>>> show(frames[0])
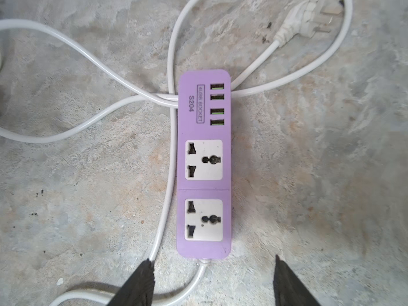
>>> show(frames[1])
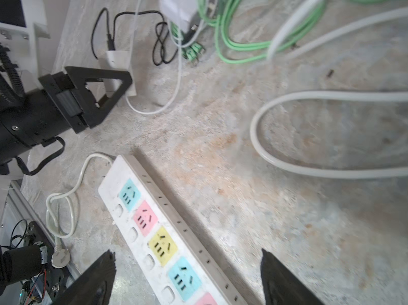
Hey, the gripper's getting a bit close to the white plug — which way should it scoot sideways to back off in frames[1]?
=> right
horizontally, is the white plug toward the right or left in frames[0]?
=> right
